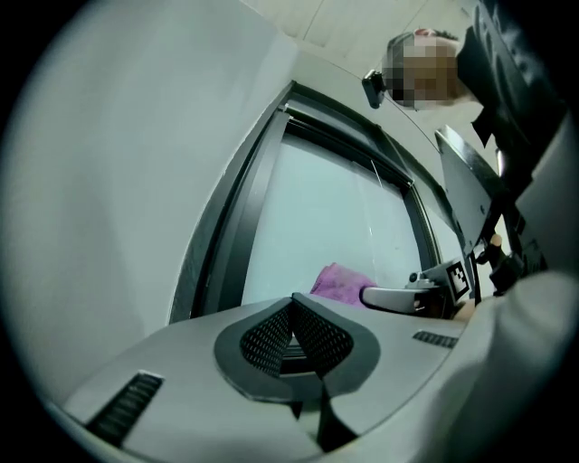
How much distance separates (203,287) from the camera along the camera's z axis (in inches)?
7.01

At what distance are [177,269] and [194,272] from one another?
0.026 meters

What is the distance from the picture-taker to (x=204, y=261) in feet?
0.589

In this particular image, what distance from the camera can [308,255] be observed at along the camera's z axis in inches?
13.54

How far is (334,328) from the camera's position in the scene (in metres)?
0.063

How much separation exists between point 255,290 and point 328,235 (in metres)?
0.249

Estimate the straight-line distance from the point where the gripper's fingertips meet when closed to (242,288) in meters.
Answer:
0.116

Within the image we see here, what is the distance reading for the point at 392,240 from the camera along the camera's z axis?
1.627 ft

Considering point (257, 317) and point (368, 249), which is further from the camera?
point (368, 249)

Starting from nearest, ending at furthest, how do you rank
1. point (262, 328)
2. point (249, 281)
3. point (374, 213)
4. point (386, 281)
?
point (262, 328), point (249, 281), point (386, 281), point (374, 213)

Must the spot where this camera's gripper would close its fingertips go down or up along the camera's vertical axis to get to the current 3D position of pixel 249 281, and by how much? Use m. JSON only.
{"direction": "down", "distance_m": 0.055}

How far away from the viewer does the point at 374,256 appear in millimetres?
424

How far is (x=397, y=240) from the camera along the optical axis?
1.678 feet

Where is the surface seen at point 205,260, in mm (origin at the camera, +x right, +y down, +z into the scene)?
(-127, 45, 182)

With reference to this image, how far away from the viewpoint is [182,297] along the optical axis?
14.6 cm

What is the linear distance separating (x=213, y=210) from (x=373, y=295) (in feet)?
0.940

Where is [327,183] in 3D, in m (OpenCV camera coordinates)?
(0.134, -0.179, 0.485)

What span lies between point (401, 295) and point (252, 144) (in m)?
0.424

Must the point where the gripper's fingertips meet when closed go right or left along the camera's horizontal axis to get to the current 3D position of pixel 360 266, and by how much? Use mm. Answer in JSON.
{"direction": "right", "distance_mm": 204}

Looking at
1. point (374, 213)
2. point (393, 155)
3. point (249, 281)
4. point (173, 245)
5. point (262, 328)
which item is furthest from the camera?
point (393, 155)

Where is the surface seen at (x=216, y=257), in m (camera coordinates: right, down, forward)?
(-0.122, 0.043, 0.205)

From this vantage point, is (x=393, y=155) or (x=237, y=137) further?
(x=393, y=155)

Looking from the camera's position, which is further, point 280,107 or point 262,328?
point 280,107

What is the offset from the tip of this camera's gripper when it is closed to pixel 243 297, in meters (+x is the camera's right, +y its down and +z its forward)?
(-0.105, 0.083, 0.147)

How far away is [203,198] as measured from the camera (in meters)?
0.207

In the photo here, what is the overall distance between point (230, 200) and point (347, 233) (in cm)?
35.2

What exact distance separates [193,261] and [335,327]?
196 mm
